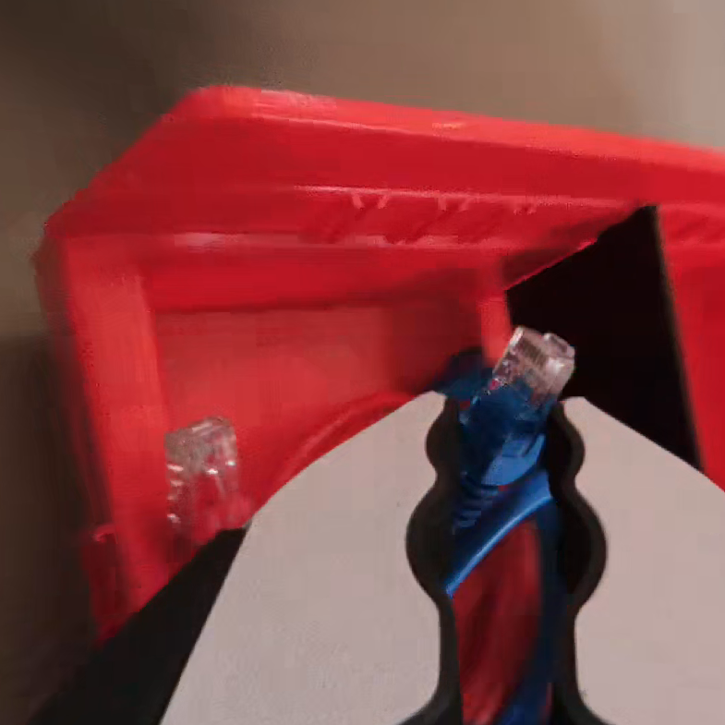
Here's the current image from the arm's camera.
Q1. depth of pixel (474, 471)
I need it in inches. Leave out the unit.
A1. 5.4

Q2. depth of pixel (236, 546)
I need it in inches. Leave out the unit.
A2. 3.8

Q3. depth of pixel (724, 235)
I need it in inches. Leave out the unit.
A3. 10.6

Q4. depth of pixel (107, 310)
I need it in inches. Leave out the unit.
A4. 6.6

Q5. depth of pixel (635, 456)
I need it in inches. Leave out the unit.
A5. 4.0

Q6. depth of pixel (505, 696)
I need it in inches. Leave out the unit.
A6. 9.3

